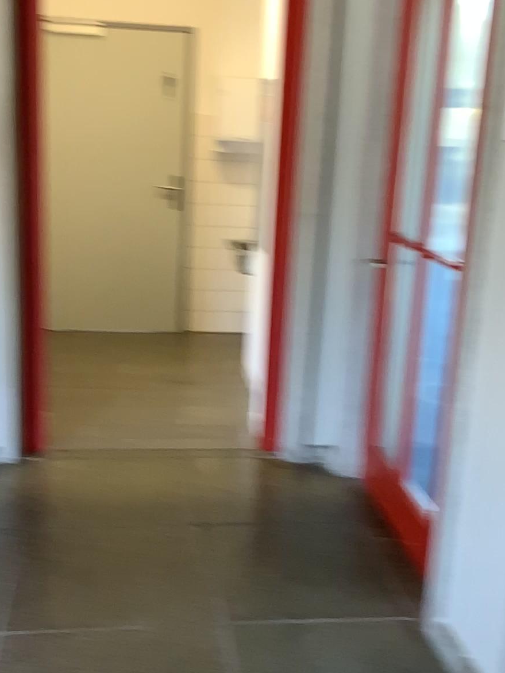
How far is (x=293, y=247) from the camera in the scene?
4.03m

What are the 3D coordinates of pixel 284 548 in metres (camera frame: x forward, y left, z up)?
(3.33, -0.12, -0.77)

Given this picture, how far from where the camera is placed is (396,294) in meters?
3.56

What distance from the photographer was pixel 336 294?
3.97m

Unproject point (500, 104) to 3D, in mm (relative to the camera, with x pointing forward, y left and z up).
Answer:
(2456, -665, 622)

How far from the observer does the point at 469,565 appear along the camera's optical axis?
2.63 meters

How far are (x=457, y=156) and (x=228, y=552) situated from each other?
5.20 ft

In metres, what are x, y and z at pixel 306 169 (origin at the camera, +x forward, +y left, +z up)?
(3.93, -0.23, 0.72)

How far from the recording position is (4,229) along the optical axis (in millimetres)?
3805

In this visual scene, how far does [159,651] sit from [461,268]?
58.0 inches

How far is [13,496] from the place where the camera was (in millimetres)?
3625

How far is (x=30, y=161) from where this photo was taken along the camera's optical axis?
12.5 feet

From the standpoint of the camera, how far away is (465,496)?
266cm

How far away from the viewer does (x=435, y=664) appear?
8.72ft
